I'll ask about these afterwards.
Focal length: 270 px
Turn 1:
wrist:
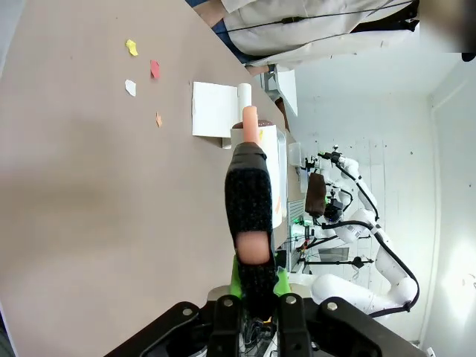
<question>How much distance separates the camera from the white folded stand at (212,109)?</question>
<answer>~48.0 centimetres</answer>
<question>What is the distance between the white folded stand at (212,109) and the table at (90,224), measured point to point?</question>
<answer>~30.5 centimetres</answer>
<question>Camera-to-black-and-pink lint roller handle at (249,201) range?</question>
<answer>~9.9 centimetres</answer>
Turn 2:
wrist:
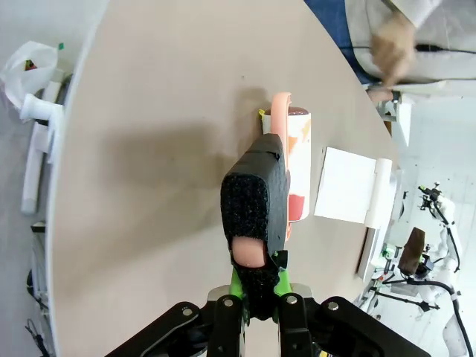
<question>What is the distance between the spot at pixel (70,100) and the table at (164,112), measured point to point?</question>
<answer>~6.5 centimetres</answer>
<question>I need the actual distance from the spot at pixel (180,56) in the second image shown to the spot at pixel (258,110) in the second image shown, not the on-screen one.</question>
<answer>~9.7 centimetres</answer>
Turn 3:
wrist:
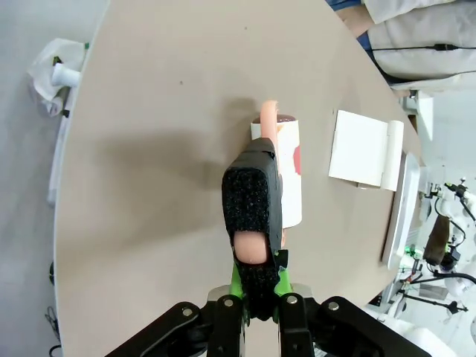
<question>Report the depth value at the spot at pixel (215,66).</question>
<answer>~22.2 centimetres</answer>
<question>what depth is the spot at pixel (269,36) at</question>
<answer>~26.2 centimetres</answer>
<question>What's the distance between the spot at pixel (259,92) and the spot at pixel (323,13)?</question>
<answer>~20.4 centimetres</answer>
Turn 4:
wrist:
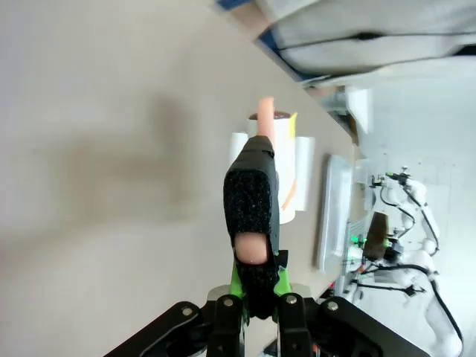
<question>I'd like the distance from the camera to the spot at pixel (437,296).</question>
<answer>~78.8 centimetres</answer>
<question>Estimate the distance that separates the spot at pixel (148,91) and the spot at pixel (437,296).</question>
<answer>~115.9 centimetres</answer>
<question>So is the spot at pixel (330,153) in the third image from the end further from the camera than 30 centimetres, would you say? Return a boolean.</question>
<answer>true</answer>
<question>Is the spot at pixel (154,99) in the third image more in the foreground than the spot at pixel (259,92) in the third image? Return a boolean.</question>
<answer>true</answer>
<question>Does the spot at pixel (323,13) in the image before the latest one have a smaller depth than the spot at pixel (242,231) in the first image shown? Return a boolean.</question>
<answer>false</answer>
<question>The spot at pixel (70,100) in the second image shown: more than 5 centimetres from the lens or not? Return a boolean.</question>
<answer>true</answer>
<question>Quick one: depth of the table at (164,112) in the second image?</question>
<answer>~17.2 centimetres</answer>
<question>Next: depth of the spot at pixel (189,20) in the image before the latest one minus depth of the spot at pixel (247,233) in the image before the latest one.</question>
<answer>~9.3 centimetres</answer>
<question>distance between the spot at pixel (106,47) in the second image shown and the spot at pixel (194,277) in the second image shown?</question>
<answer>~18.6 centimetres</answer>
